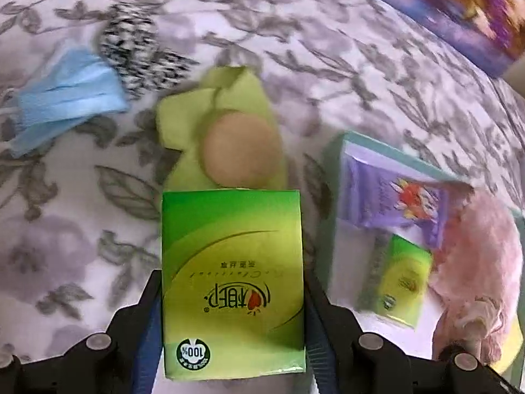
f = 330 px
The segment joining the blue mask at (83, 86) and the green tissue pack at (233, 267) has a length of 17.3 centimeters.
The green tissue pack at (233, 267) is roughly 4.4 centimeters across.
